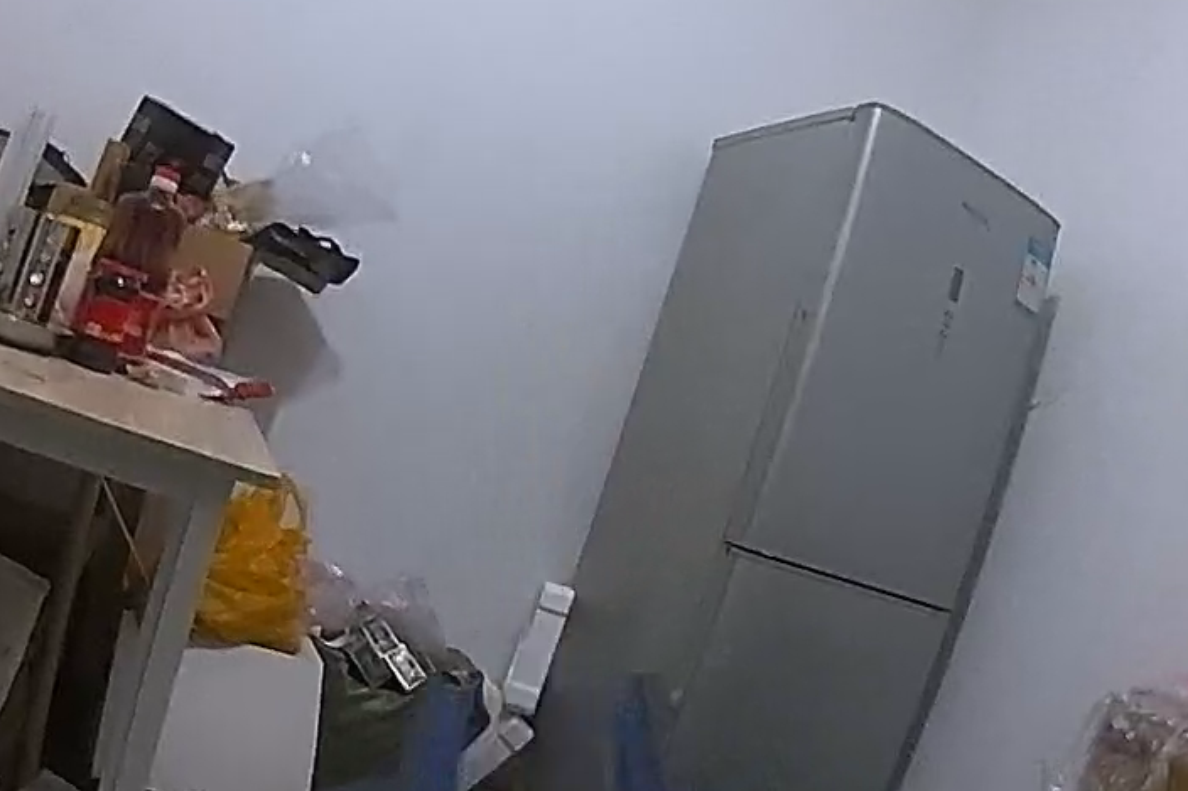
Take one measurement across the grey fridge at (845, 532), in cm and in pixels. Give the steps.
Real size ≈ 85.1 cm
Endpoints: (610, 457), (977, 574)
Size in the image = √((977 - 610)² + (574 - 457)²) = 385 px
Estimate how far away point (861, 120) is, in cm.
186.4
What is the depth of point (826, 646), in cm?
195.2
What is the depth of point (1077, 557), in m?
1.931
